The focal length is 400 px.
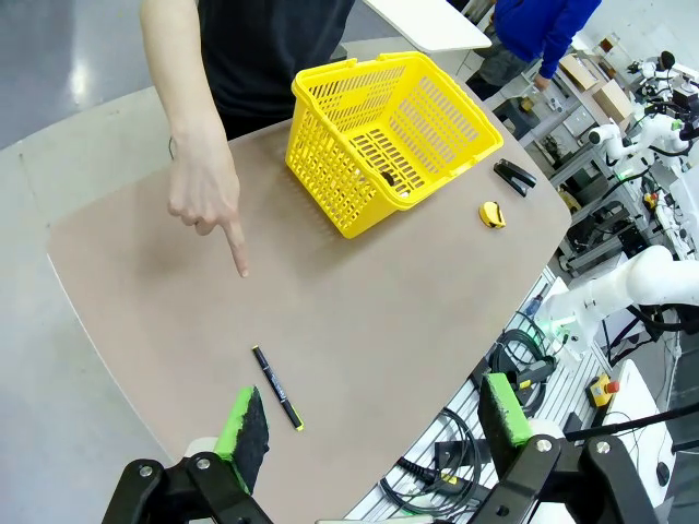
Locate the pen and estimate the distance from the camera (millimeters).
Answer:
(279, 386), 529 millimeters

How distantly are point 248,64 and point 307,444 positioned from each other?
69.7 centimetres

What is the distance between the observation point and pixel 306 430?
20.66 inches

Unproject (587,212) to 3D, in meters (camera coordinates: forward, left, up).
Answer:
(2.198, -1.534, 0.339)

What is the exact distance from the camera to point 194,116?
40.3 centimetres

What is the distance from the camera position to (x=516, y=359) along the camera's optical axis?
939 mm

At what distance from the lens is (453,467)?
0.723 metres

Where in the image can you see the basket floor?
(388, 176)

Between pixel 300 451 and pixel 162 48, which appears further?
pixel 300 451

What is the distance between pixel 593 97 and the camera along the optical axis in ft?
6.772

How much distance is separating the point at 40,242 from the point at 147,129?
726mm

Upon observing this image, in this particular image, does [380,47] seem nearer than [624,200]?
No

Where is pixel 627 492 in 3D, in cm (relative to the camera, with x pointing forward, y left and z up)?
(6.6, -6.7, -5.5)

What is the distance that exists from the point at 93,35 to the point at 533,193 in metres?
2.385

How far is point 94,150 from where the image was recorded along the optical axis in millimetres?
1455

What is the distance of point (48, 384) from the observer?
1052mm

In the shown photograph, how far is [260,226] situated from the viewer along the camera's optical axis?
62.5 cm

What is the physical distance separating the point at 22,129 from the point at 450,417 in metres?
2.055

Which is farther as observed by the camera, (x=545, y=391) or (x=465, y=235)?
(x=545, y=391)
